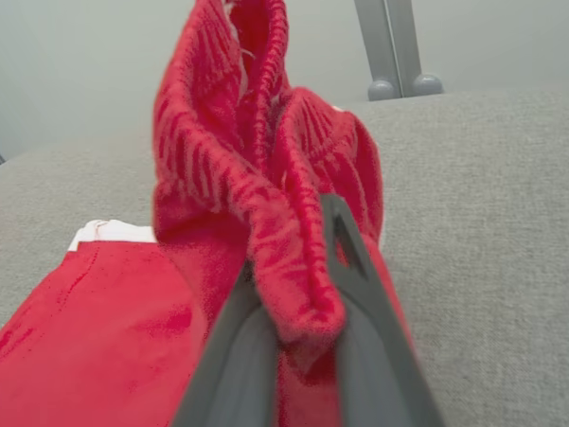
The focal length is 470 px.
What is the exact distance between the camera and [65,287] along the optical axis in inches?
10.58

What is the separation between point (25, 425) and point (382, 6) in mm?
580

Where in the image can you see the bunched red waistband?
(251, 147)

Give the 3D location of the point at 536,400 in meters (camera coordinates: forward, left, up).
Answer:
(0.161, -0.085, -0.063)

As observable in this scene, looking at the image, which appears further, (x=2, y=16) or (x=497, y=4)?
(x=2, y=16)

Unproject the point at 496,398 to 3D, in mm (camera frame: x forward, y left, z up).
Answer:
(166, -74, -64)

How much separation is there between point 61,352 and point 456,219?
0.664ft

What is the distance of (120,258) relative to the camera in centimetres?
26.9

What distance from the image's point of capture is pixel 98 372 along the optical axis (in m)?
0.208

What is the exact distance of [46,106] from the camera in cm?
94.9

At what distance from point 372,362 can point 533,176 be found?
21.5 cm

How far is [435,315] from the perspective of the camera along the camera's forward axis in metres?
0.196

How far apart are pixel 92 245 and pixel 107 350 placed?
0.309 ft

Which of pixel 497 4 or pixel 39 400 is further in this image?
pixel 497 4

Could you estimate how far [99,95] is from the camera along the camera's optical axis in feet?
2.865

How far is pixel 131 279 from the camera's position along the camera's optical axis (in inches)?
9.90

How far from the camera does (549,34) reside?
54.2cm

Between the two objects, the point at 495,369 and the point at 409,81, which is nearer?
the point at 495,369
